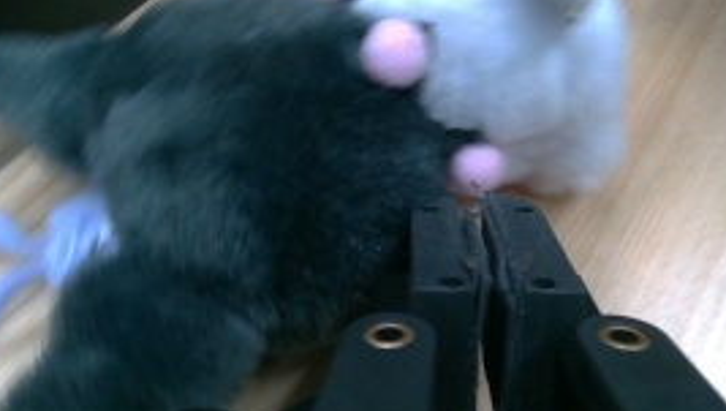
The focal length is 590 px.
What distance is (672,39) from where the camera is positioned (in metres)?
0.156

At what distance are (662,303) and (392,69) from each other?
79 mm

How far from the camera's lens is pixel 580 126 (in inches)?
3.75

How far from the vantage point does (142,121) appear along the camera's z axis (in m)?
0.088

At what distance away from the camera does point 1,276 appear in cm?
13.0

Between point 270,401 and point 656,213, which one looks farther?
point 656,213

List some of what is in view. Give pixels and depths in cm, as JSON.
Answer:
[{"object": "plush", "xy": [286, 156], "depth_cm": 8.2}]

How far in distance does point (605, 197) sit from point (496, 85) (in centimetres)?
6.1

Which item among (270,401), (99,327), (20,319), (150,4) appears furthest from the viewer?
(150,4)

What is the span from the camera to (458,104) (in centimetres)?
8.7

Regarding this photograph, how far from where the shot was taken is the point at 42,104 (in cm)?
10.4

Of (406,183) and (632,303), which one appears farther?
(632,303)

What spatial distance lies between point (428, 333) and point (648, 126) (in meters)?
0.106

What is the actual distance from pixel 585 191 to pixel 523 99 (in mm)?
52

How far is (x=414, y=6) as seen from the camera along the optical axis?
8.7 centimetres

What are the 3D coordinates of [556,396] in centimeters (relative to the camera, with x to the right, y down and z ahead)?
(2.3, 2.3, 6.9)

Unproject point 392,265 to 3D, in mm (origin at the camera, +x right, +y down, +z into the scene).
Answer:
(5, 9, 86)

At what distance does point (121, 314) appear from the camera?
8.1 cm
